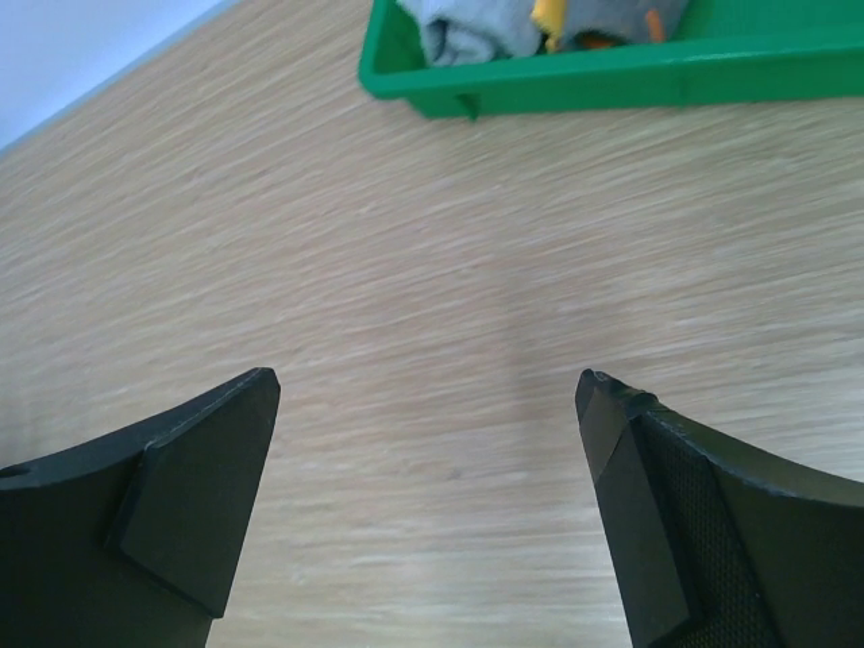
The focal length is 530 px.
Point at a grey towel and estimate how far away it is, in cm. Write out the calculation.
Position in the image: (463, 33)
Opposite edges: (420, 33), (539, 33)
Size in the image = 539 - 420 = 119 px
Real size: about 7.0 cm
Depth = focal length * real size / size in the image = 530 * 7.0 / 119 = 31.2 cm
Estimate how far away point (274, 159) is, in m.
0.44
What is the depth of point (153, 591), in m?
0.09
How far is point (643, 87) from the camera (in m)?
0.28
